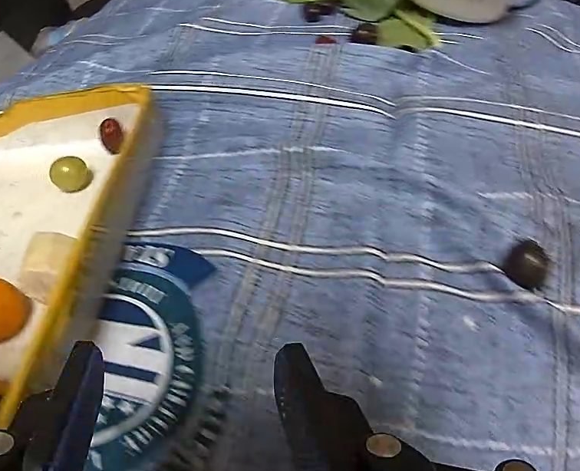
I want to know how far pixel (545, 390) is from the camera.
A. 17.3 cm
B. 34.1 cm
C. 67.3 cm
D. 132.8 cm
A. 17.3 cm

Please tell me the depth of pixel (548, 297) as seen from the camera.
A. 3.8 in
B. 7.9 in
B. 7.9 in

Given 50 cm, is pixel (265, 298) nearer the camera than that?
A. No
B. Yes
B. Yes

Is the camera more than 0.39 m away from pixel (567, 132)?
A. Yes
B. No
B. No

